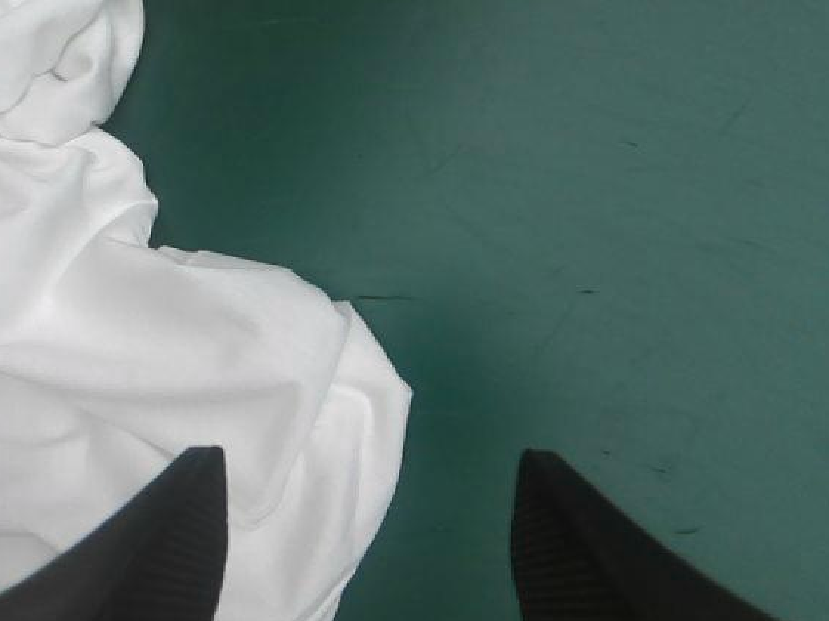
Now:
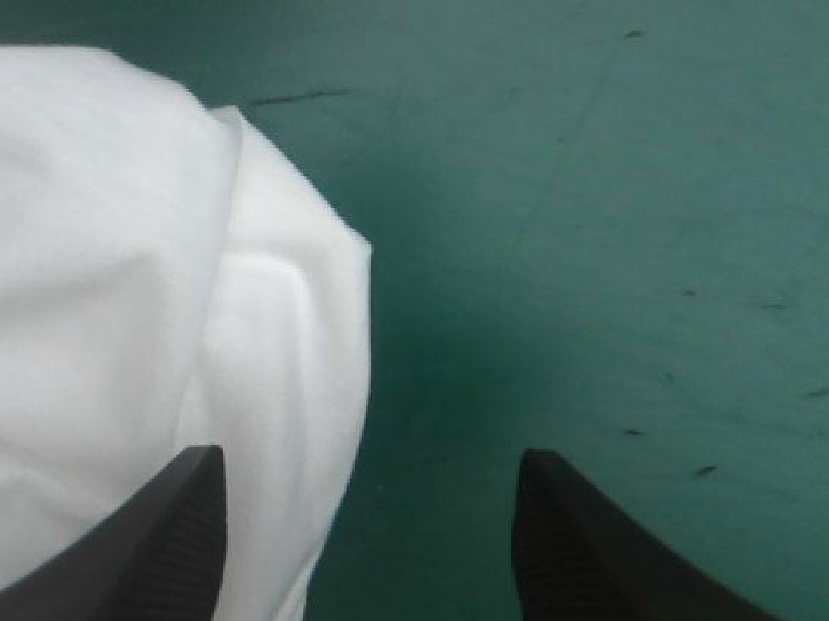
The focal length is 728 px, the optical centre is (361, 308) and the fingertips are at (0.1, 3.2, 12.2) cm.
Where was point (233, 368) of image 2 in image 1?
[324, 450]
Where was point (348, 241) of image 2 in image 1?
[399, 387]
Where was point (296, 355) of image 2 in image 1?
[359, 448]
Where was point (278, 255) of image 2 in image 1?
[359, 389]
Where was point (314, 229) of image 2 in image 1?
[381, 378]
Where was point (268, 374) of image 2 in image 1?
[342, 456]
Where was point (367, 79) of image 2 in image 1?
[425, 292]
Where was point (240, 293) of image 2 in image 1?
[335, 408]
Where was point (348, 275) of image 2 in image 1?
[395, 407]
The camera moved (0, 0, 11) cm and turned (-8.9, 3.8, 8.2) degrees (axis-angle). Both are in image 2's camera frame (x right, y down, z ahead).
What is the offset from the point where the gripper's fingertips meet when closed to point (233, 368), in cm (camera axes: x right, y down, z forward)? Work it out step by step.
In image 1: (324, 450)
Lens distortion: small
With the camera's turn undone = (324, 450) rotated by (8.9, -3.8, -8.2) degrees = (289, 343)
Disparity in x = 289 - 233 = 56 px
Pixels from centre = 289 - 361 = -72 px
Depth = (focal length × move right - pixels from centre × move ahead) / disparity = (728 × 0 - (-72) × 11) / 56 = (0 - (-792)) / 56 = 792 / 56 = 14.1 cm
Right of the camera = (x - centre x) × depth / focal length = (233 - 361) × 14.1 / 728 = -2.5 cm
Down from the camera = (y - centre y) × depth / focal length = (368 - 308) × 14.1 / 728 = 1.2 cm
Offset = (right, down, depth) - fingertips = (-2.5, 1.2, 14.1) - (0.1, 3.2, 12.2) = (-2.6, -2.0, 1.9) cm
Would the fingertips close on that exact spot? no
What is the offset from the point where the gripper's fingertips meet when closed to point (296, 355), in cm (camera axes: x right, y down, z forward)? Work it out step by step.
In image 1: (359, 448)
Lens distortion: small, but the shift is too small to rely on once the turn is undone
Depth ≈ 15.0 cm
Right of the camera = (x - centre x) × depth / focal length = (296 - 361) × 15.0 / 728 = -1.3 cm
Down from the camera = (y - centre y) × depth / focal length = (355 - 308) × 15.0 / 728 = 1.0 cm
Offset = (right, down, depth) - fingertips = (-1.3, 1.0, 15.0) - (0.1, 3.2, 12.2) = (-1.4, -2.2, 2.8) cm
Would the fingertips close on that exact spot? no
